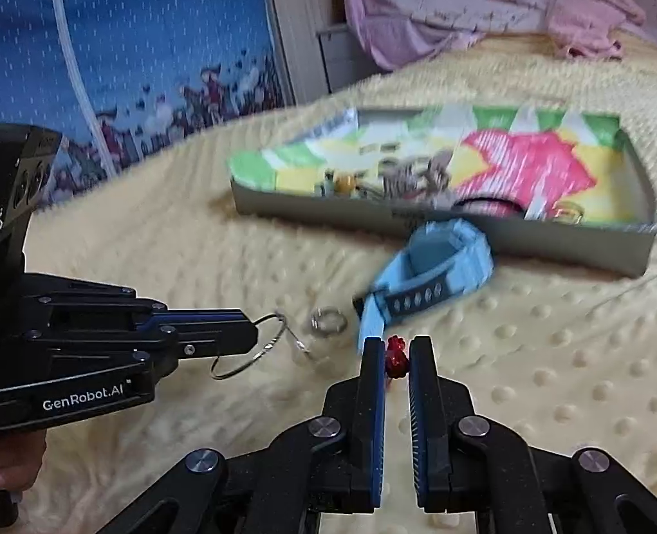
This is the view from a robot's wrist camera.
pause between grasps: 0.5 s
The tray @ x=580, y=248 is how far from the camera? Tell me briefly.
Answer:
Looking through the camera, the tray @ x=580, y=248 is about 202 mm away.
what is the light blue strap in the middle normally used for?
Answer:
it looks like a watch or wristband, so it's for wearing around the wrist.
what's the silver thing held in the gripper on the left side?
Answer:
a thin open metal bangle or hoop
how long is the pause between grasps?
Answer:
0.5 s
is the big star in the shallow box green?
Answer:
no, the star is pink.
